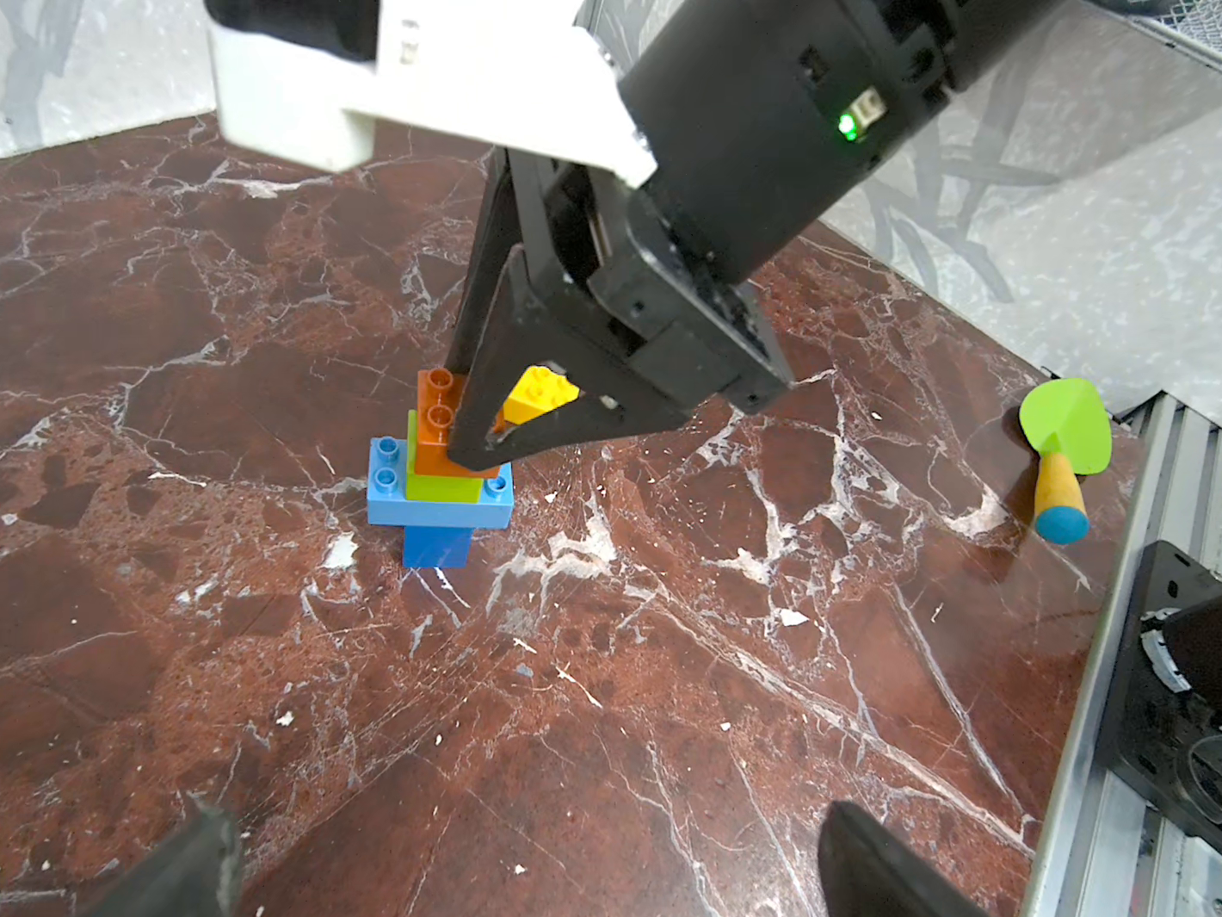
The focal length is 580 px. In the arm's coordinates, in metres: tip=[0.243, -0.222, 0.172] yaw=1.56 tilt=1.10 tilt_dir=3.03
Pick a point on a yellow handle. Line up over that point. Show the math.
Yellow handle: at (1061, 514)
Going straight down, the gripper lands at: (444, 898)
Gap right in the picture: about 0.368 m
Gap up in the picture: about 0.193 m
Picture right, in the arm's axes = (cos(yaw), sin(yaw)) = (cos(1.56), sin(1.56)) = (0.011, 1.000)
Picture up, in the arm's axes = (-sin(yaw), cos(yaw)) = (-1.000, 0.011)
Move = gap right * picture right + gap up * picture up = 0.368 * (0.011, 1.000) + 0.193 * (-1.000, 0.011) = (-0.189, 0.370) m
Goal = tip + move = (0.243, -0.222) + (-0.189, 0.370) = (0.054, 0.148) m
Length of the move = sqrt((-0.189)^2 + 0.370^2) = 0.415 m
Already lined up (within 0.02 m)? 0.415 >= 0.02, so no
